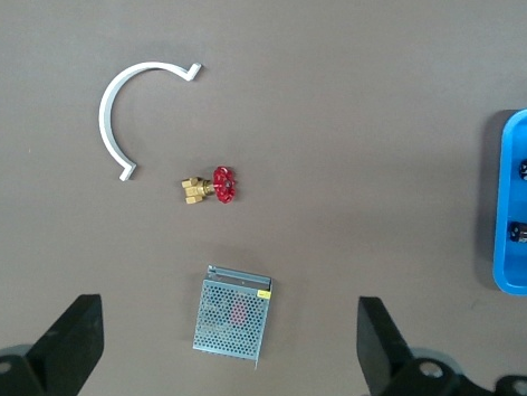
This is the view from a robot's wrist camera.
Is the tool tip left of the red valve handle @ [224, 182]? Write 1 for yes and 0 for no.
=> 0
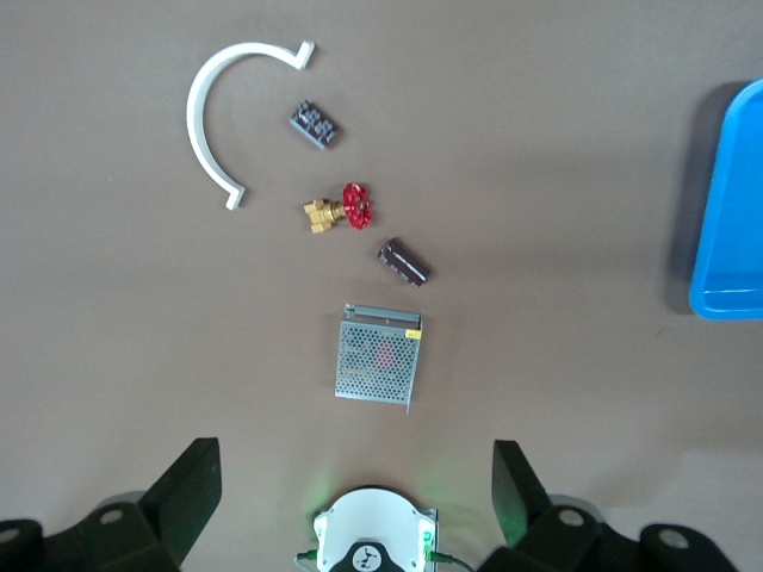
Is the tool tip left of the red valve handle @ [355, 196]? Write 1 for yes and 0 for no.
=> 0
